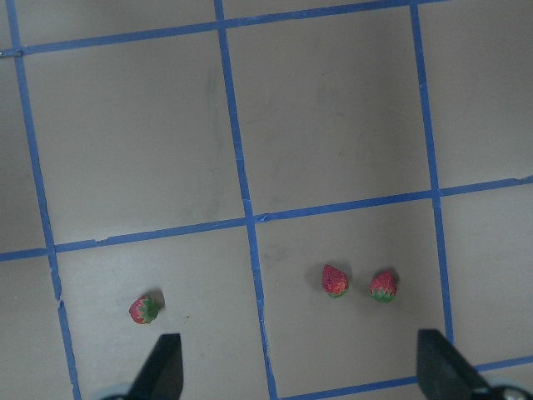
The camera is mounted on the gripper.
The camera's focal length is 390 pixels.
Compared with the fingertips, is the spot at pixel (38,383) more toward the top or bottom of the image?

Bottom

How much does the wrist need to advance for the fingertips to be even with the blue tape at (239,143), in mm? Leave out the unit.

322

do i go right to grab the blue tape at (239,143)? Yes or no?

No

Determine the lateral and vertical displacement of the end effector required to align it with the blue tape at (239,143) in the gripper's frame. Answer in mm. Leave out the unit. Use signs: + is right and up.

[-50, 95]

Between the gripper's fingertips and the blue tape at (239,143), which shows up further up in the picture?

The blue tape at (239,143)

